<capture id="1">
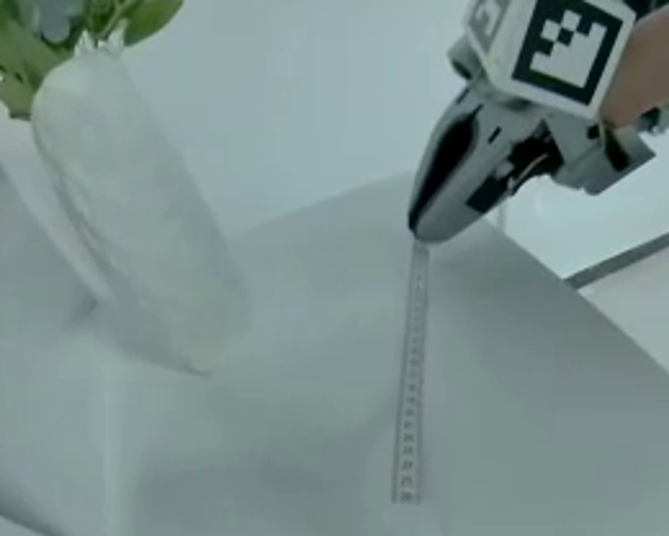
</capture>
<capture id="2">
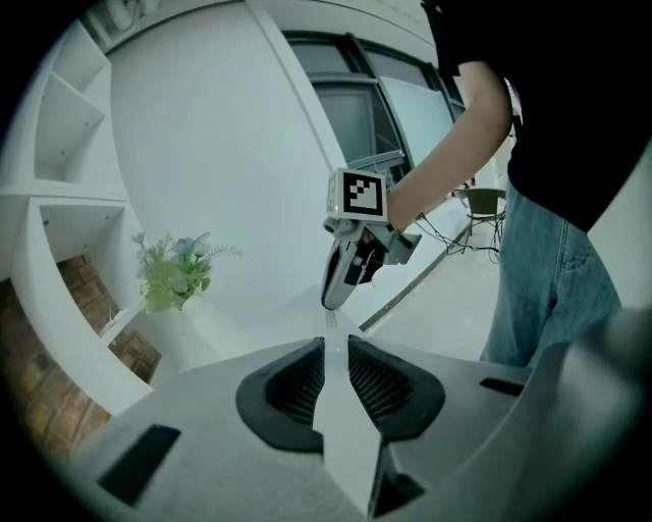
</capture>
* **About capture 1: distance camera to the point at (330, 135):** 678 mm
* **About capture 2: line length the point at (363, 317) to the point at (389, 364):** 1088 mm
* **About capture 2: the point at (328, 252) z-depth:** 842 mm
